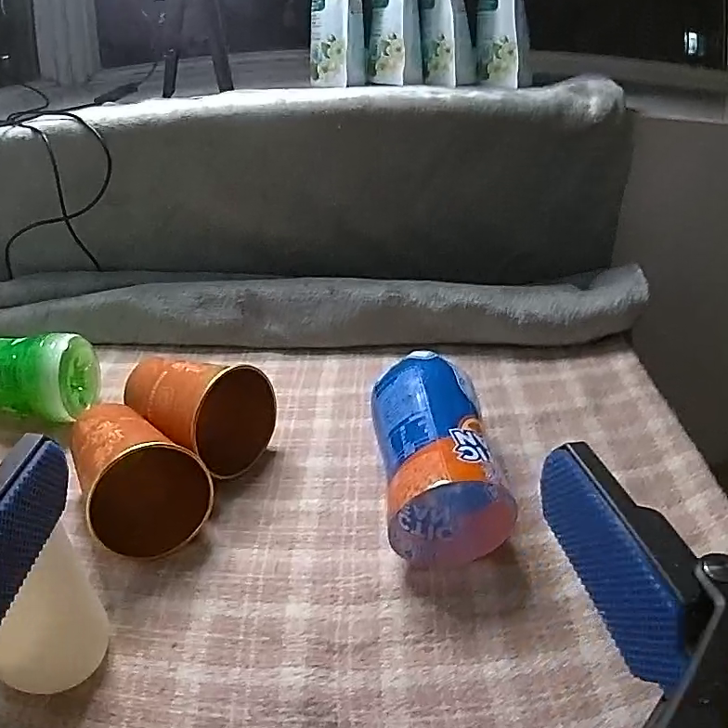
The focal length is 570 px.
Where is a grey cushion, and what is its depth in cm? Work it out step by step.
Pixel: (242, 196)
Edge pixels: (235, 92), (245, 346)
Size in the image = √((245 - 235)² + (346 - 92)²) = 254 px
True size ≈ 20.9 cm
Distance = focal length · true size / size in the image = 570 · 20.9 / 254 = 46.9 cm
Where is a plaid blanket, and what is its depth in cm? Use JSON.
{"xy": [344, 669], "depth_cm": 20.9}
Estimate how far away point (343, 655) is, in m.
0.216
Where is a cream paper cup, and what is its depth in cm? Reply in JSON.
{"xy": [43, 609], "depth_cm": 18.0}
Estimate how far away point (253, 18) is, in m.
1.135
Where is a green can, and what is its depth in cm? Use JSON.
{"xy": [24, 377], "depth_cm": 35.9}
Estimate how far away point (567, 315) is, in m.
0.410
